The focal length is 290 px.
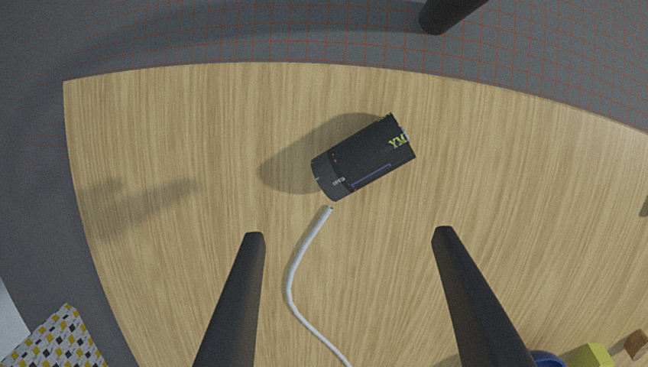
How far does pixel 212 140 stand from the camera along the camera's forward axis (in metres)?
0.220

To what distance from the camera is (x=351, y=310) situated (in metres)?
0.251

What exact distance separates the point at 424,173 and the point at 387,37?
2.109ft

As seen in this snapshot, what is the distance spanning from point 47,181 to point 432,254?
6.062ft

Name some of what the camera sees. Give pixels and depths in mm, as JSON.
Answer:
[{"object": "cube", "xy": [592, 357], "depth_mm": 208}, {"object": "battery", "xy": [362, 158], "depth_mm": 173}]

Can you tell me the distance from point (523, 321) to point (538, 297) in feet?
0.107

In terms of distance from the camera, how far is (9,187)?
1264mm

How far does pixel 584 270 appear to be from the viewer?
202mm

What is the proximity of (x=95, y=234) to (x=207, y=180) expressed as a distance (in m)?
0.204

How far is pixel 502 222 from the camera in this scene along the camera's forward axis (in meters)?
0.203

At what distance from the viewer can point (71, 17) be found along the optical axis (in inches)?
31.87

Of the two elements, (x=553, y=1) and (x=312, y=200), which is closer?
(x=312, y=200)

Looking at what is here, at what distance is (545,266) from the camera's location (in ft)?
0.681

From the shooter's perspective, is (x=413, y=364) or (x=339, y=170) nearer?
(x=339, y=170)

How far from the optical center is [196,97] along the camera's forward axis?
0.210m

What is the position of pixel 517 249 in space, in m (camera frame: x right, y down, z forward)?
(0.164, 0.056, 0.208)

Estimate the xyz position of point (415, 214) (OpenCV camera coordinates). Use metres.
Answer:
(0.068, 0.023, 0.213)

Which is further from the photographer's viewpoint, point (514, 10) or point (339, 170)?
point (514, 10)
